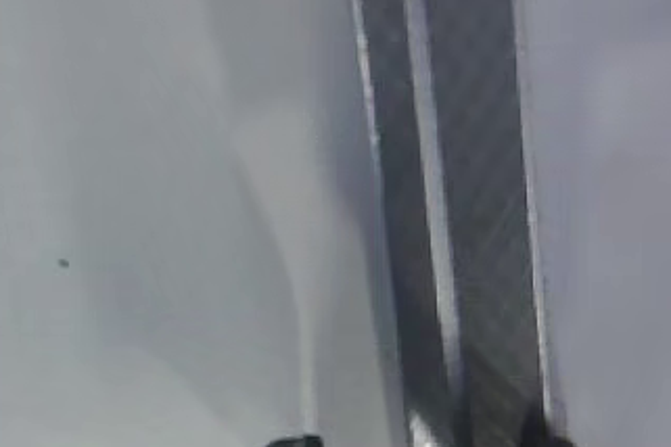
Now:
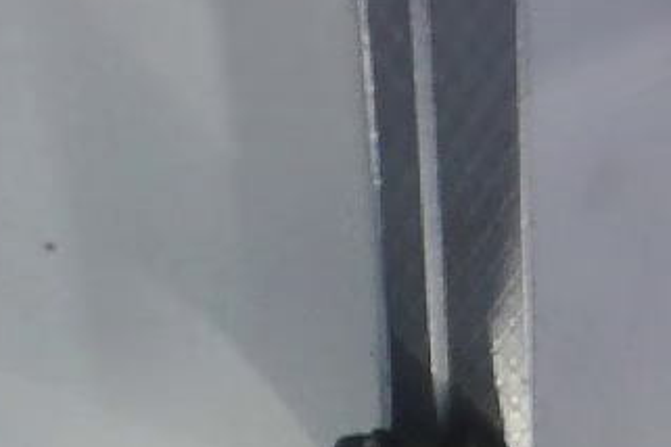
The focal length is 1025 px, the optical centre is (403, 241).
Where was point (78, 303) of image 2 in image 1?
[101, 290]
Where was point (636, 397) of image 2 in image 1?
[662, 373]
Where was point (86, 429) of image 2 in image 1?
[113, 415]
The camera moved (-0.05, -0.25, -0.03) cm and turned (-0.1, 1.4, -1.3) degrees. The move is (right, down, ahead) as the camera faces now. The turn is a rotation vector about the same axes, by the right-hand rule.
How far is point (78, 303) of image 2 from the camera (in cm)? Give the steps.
Same point in image 1: (101, 290)
Lens distortion: small
With the camera's turn undone = (101, 290) rotated by (0.1, -1.4, 1.3) degrees = (73, 281)
Parallax in y = 281 - 303 = -22 px
Pixels from centre = 281 - 241 = 40 px
Depth = (focal length * move down - pixels from centre * move ahead) / parallax = (1025 * (-0.25) - 40 * (-0.03)) / (-22) = (-256.25 - (-1.2)) / (-22) = -255.05 / (-22) = 11.6 cm
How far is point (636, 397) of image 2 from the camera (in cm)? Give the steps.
Same point in image 1: (662, 373)
Lens distortion: small
With the camera's turn undone = (662, 373) rotated by (0.1, -1.4, 1.3) degrees = (632, 376)
Parallax in y = 376 - 397 = -21 px
Pixels from centre = 376 - 241 = 135 px
Depth = (focal length * move down - pixels from centre * move ahead) / parallax = (1025 * (-0.25) - 135 * (-0.03)) / (-21) = (-256.25 - (-4.05)) / (-21) = -252.2 / (-21) = 12.0 cm
